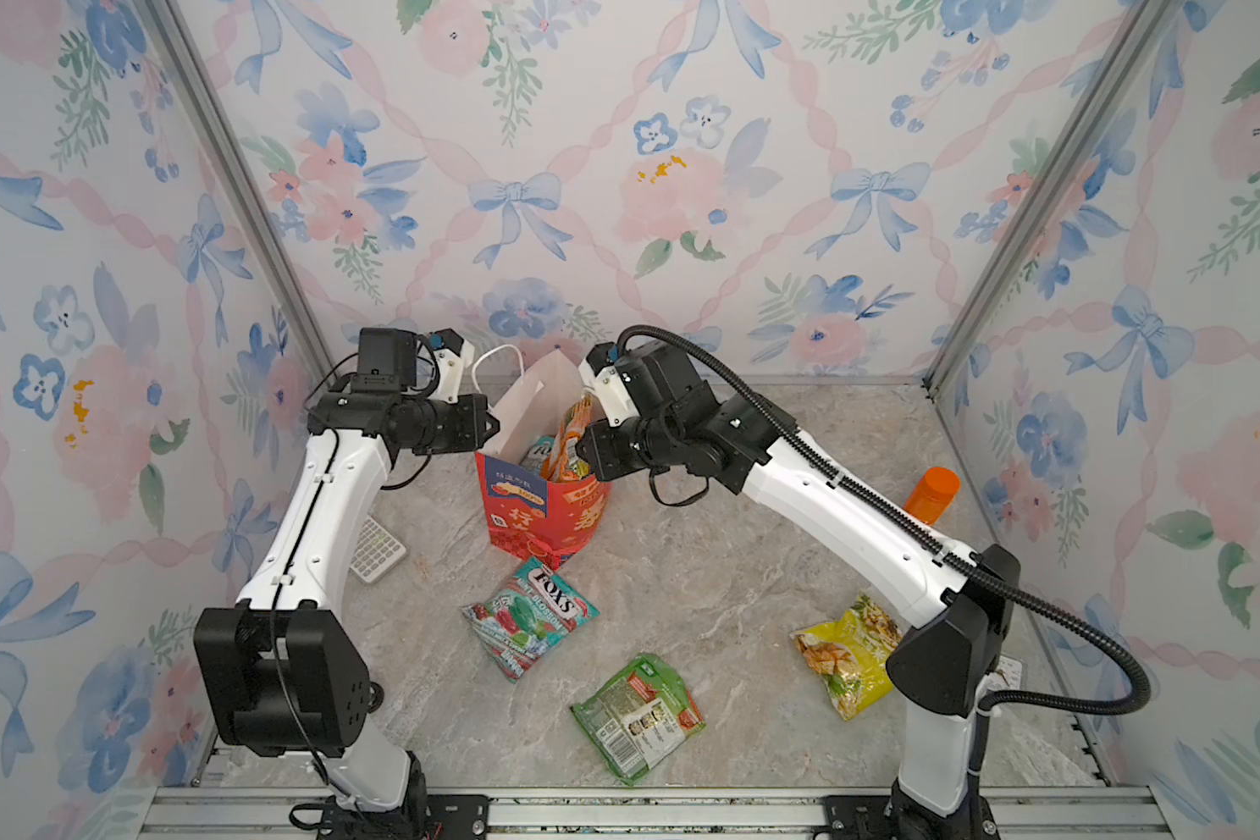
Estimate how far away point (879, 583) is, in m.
0.512
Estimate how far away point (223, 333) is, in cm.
92.7
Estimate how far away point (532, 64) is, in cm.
84.4
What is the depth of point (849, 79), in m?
0.858
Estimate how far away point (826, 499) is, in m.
0.513
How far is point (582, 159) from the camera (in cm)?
94.3
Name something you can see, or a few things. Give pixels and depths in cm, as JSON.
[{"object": "white scientific calculator", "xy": [377, 549], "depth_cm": 98.2}]
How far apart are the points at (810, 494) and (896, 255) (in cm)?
73.0
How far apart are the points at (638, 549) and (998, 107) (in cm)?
81.2
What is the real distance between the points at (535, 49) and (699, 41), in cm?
21.4
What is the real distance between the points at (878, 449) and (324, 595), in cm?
97.8
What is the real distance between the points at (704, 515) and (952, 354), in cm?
58.7
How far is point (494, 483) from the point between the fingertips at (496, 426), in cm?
7.6
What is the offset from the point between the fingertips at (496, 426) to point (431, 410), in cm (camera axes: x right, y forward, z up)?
-5.2, -13.2, 1.4
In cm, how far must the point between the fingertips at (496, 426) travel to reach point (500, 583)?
26.4
